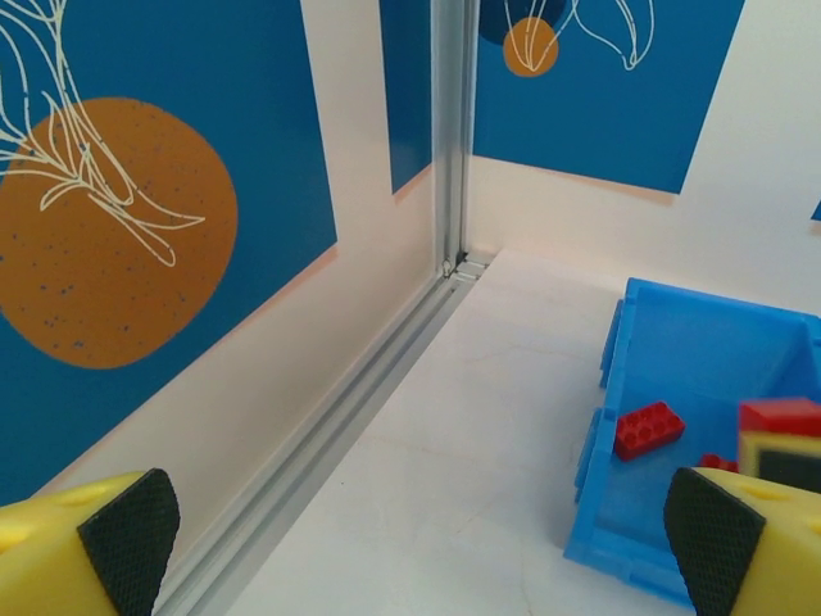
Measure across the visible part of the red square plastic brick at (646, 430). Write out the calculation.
True size ≈ 3.6 cm
Opposite edges: (637, 409), (654, 448)
Size in the image = √((654 − 637)² + (448 − 409)²) = 43 px
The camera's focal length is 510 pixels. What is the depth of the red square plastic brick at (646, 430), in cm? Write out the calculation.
Distance from the camera = focal length × true size ÷ size in the image = 510 × 3.6 ÷ 43 = 42.7 cm
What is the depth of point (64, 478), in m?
0.307
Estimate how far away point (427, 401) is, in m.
0.505
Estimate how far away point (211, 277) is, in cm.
36.5
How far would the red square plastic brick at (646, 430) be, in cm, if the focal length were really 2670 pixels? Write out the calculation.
Distance from the camera = focal length × true size ÷ size in the image = 2670 × 3.6 ÷ 43 = 223.5 cm
